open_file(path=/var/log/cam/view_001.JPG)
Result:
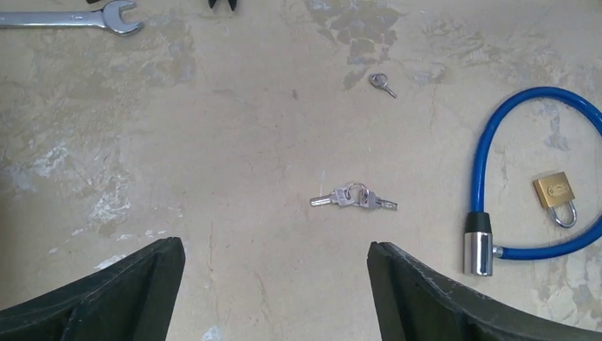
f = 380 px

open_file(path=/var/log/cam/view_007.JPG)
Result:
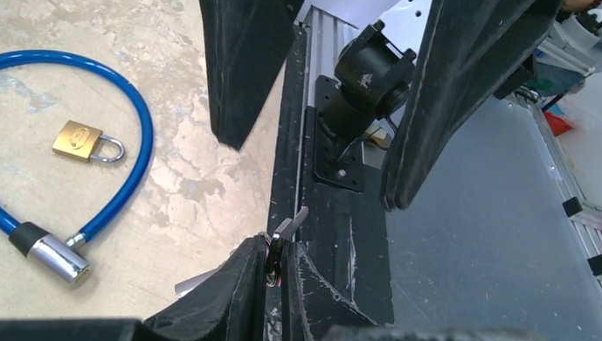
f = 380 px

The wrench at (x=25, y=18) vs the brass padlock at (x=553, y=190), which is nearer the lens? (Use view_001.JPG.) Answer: wrench
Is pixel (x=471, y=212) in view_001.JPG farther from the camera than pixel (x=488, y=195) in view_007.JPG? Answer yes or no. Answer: no
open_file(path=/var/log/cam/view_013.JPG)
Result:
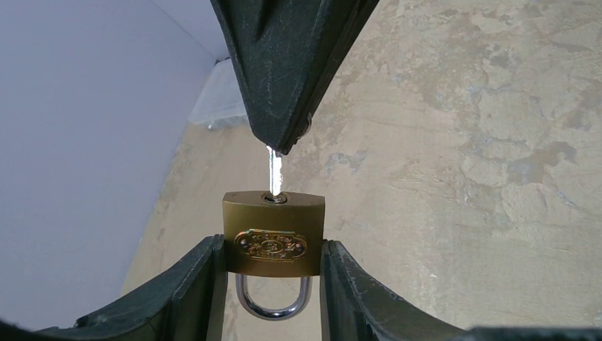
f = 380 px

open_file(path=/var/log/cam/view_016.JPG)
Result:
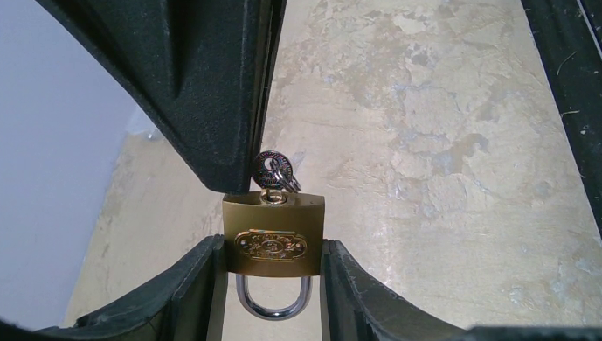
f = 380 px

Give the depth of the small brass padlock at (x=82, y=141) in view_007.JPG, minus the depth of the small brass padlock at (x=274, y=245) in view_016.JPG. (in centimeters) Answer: 21.6
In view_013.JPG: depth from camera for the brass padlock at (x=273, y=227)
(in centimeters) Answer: 13.1
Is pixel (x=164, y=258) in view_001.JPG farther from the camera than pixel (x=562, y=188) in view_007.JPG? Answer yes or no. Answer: no
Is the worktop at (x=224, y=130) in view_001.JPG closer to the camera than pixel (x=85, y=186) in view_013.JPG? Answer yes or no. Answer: yes
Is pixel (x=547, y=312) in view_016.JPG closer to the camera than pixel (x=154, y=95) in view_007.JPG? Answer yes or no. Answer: yes
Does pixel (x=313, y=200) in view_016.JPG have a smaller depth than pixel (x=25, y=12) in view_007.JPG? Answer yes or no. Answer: yes
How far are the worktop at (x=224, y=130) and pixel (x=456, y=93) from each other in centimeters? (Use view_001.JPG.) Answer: 25.3
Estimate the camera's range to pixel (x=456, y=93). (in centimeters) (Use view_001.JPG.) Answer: 41.5
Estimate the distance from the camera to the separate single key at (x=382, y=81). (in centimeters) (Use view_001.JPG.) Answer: 39.7
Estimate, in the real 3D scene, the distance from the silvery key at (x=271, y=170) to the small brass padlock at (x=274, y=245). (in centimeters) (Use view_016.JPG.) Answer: 2.7
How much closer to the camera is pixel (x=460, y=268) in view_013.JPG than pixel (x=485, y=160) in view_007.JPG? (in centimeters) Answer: 36.6
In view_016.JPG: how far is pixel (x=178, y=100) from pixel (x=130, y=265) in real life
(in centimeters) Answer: 50.6
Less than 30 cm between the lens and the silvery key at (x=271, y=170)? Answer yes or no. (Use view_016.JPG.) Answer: yes
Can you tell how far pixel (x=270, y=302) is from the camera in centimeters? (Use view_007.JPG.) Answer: 13.5
